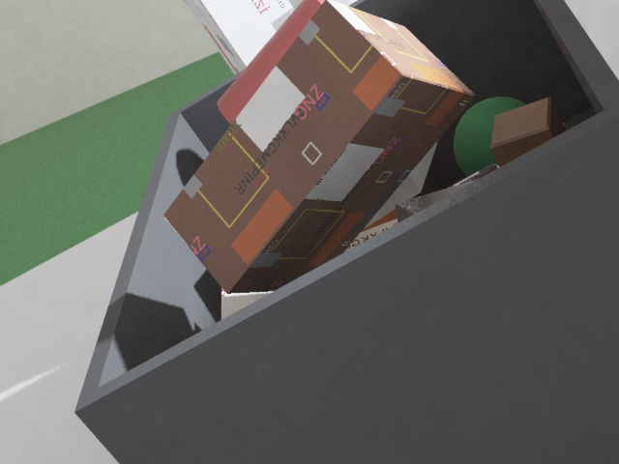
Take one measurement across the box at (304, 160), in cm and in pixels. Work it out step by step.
Real size: about 16.9 cm
Endpoints: (210, 273), (411, 34)
Apparent size = sqrt((411 - 210)^2 + (273 - 34)^2) = 312 px
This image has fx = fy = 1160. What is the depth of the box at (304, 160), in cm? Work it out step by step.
Distance from the camera = focal length * real size / apparent size = 1160 * 16.9 / 312 = 62.8 cm
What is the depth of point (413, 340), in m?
0.55
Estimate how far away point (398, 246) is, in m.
0.52
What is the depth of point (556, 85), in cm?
89.5
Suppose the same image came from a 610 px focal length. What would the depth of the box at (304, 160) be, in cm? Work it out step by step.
Distance from the camera = focal length * real size / apparent size = 610 * 16.9 / 312 = 33.0 cm
